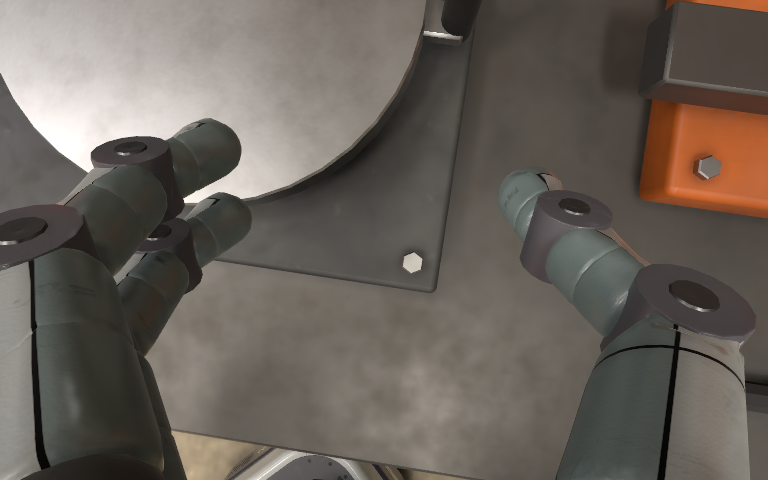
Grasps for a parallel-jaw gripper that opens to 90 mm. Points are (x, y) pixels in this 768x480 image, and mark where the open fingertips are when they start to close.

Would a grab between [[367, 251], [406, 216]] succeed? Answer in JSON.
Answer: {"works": false, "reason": "misses"}

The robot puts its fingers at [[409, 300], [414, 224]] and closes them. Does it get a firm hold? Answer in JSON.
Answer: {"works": true}

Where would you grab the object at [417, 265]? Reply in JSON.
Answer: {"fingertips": [[392, 280], [431, 245]]}

